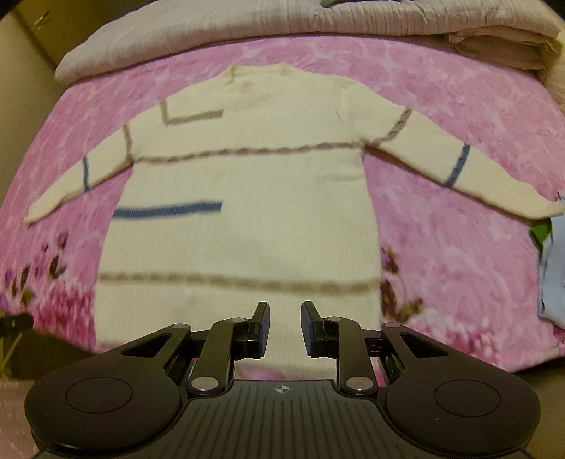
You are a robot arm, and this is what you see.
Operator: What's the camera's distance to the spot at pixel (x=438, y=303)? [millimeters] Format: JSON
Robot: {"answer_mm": 307}
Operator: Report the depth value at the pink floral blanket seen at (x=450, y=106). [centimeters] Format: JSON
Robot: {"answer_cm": 45.0}
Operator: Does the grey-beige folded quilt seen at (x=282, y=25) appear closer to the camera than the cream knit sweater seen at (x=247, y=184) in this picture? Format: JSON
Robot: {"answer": false}
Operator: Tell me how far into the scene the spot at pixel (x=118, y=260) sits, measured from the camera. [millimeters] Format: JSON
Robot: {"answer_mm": 378}
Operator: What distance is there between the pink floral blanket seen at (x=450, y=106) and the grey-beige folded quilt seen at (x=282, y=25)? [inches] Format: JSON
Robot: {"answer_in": 19.9}
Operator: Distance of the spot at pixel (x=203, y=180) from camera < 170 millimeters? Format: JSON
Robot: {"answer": false}
